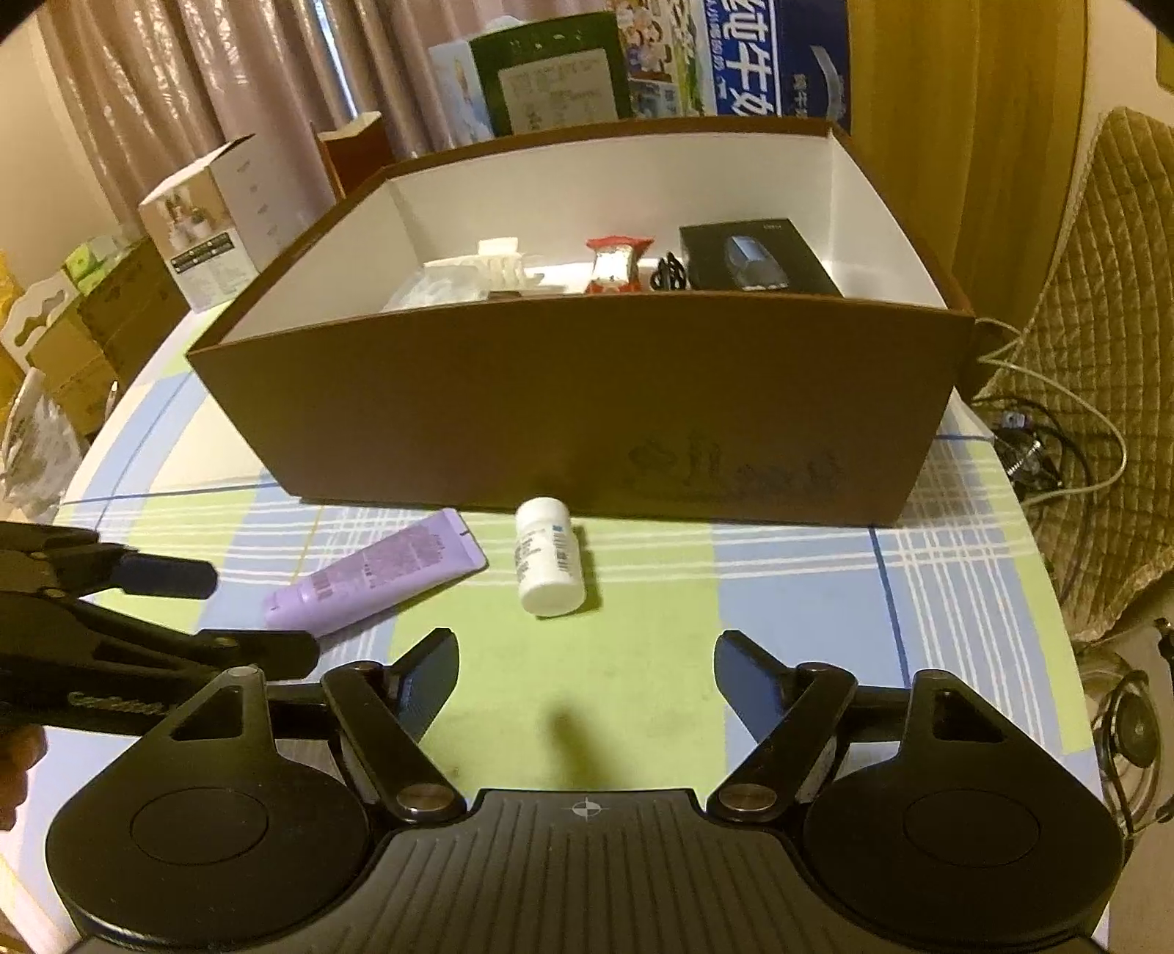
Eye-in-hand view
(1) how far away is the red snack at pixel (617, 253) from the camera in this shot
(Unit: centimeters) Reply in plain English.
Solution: The red snack at pixel (617, 253) sits 34.8 cm from the camera.
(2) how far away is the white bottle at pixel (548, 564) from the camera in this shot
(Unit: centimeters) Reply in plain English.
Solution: The white bottle at pixel (548, 564) sits 21.9 cm from the camera.
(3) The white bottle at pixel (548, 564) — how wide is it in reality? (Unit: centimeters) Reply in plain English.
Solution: The physical width of the white bottle at pixel (548, 564) comes out to 2.7 cm.
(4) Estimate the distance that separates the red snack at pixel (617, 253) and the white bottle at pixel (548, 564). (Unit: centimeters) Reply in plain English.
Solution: Between the red snack at pixel (617, 253) and the white bottle at pixel (548, 564), the distance is 23.8 cm.
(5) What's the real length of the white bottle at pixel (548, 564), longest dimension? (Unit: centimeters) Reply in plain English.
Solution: In the real world, the longest dimension of the white bottle at pixel (548, 564) is about 5.2 cm.
